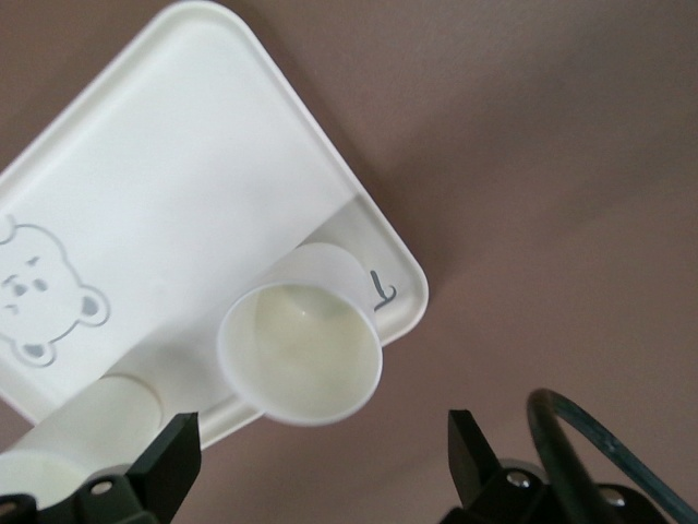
<question>what depth is pixel (261,359) at
Roughly is fine.</question>
<answer>Around 227 millimetres</answer>
<question>Point to the tray, then give the depth in mm.</question>
<answer>(187,185), 247 millimetres</answer>
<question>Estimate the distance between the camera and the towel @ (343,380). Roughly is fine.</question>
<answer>I don't see any towel in this image.</answer>
